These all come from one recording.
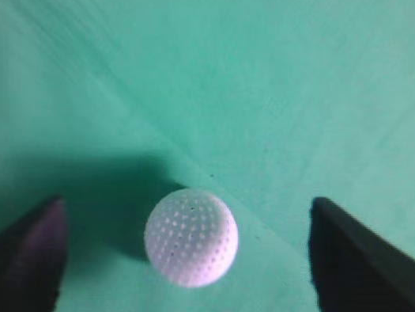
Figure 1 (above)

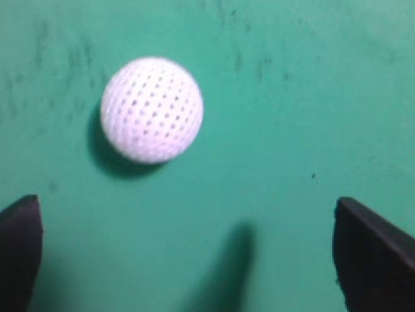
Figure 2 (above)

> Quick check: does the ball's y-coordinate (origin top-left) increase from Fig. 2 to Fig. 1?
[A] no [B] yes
[B] yes
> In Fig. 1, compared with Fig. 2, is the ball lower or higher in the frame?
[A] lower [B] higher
[A] lower
